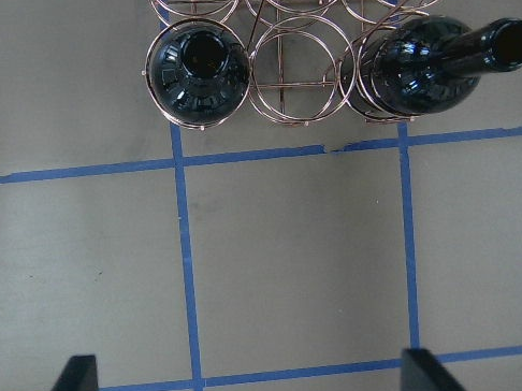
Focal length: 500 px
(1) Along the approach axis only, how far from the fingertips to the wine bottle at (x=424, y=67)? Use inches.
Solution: 7.7 inches.
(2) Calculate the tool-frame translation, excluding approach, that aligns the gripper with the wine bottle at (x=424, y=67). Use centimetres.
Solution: 13.7 centimetres right, 11.9 centimetres up.
